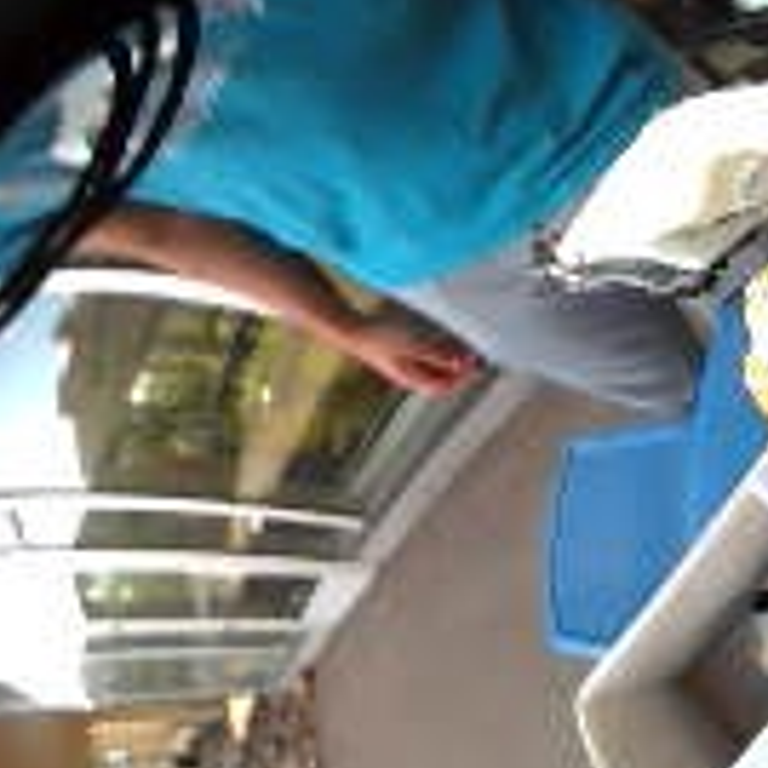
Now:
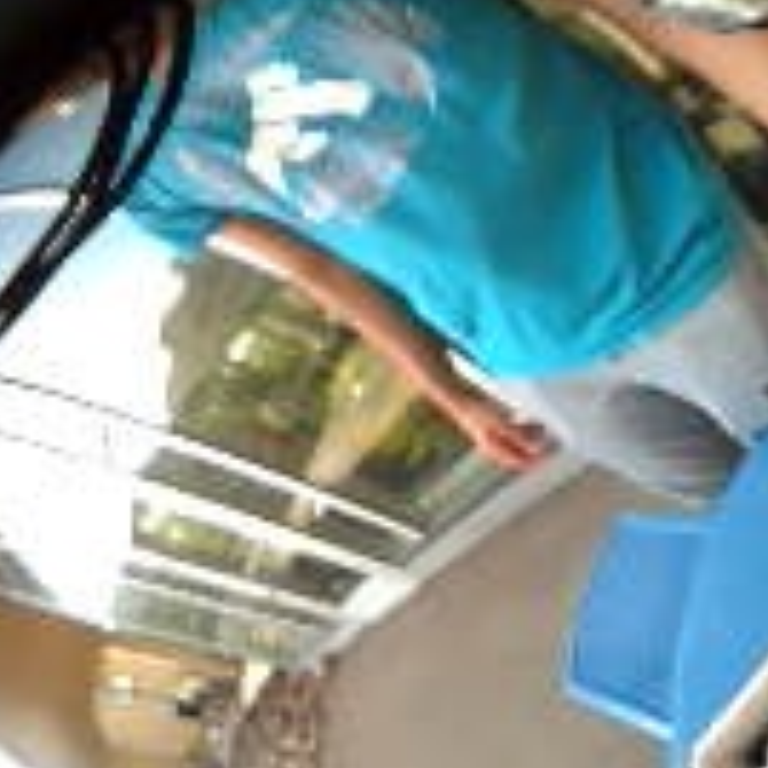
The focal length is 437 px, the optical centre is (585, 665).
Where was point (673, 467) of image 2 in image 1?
[625, 365]
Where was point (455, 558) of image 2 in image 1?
[404, 537]
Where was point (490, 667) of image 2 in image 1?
[469, 640]
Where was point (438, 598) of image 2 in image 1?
[396, 583]
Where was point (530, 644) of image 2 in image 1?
[505, 607]
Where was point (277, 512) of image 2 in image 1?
[218, 541]
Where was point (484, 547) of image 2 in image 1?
[433, 518]
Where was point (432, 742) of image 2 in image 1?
[431, 730]
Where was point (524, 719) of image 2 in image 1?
[518, 685]
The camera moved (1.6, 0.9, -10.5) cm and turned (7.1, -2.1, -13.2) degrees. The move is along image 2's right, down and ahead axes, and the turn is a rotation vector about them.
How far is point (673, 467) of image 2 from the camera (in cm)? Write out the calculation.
Same point in image 1: (625, 365)
Lens distortion: too large to triangulate
Depth ≈ 66.9 cm
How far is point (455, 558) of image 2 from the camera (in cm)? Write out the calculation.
Same point in image 1: (404, 537)
Lens distortion: too large to triangulate
Depth ≈ 263.9 cm
